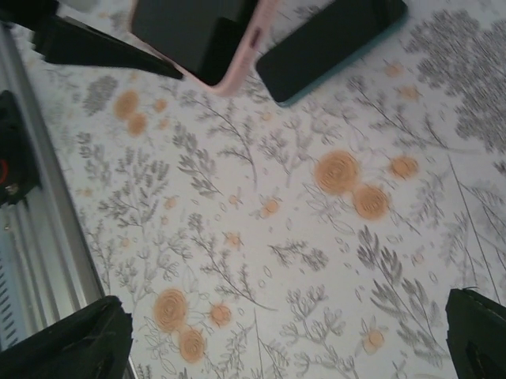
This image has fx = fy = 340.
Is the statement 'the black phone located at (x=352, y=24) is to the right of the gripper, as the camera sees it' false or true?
true
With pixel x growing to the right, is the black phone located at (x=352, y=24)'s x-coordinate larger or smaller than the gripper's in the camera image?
larger
